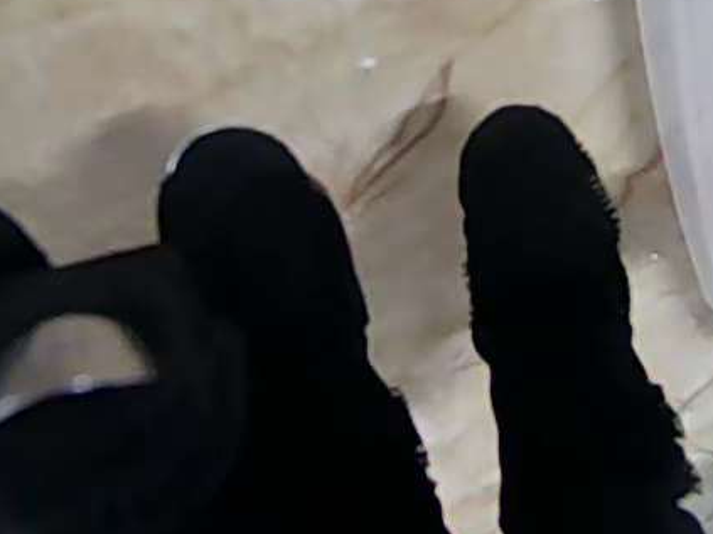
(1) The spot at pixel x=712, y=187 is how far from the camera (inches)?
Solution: Somewhere near 6.0 inches.
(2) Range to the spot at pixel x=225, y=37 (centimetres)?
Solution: Its depth is about 11.2 centimetres.
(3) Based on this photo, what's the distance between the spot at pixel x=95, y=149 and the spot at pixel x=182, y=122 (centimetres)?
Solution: Roughly 1.2 centimetres.
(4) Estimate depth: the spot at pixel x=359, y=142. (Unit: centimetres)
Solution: Roughly 12.8 centimetres from the viewpoint.
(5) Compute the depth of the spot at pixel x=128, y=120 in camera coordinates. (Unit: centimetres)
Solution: Its depth is about 11.7 centimetres.
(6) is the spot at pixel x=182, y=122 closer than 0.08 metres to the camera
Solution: no
